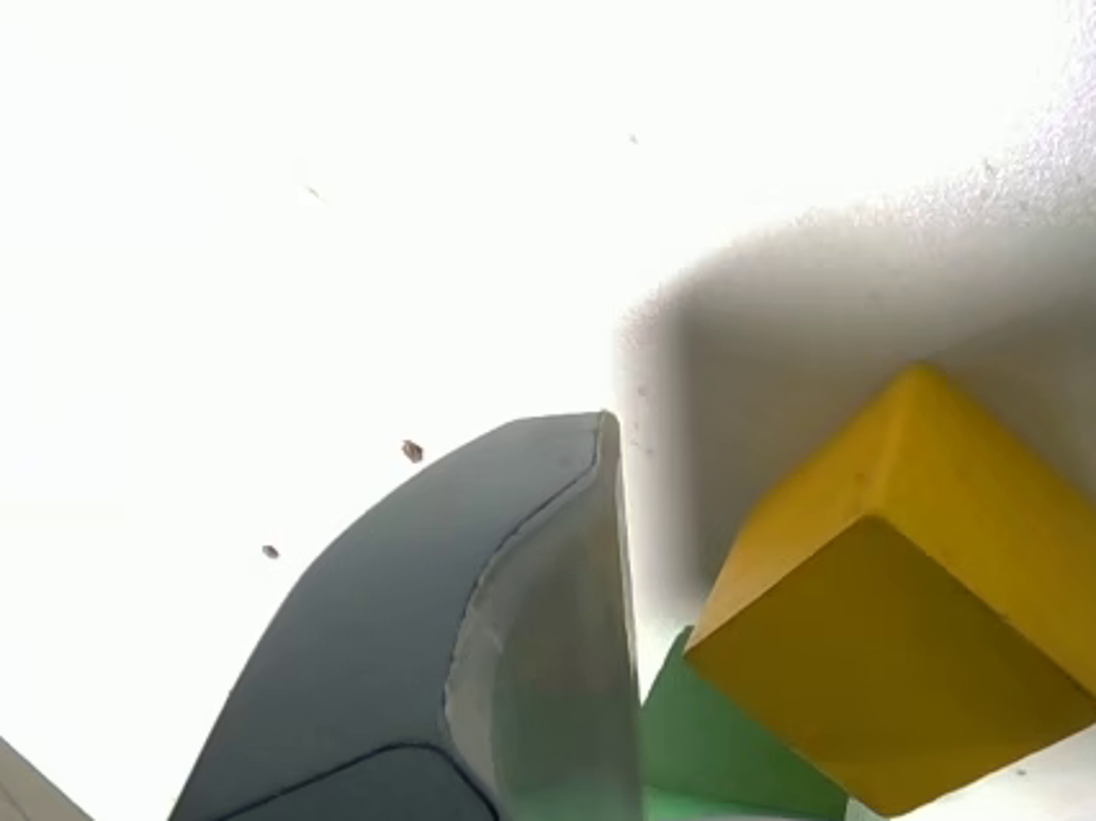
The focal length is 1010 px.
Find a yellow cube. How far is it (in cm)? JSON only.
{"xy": [912, 606], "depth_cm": 12.4}
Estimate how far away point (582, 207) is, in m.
0.152
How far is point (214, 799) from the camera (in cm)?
7.3
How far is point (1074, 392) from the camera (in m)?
0.140
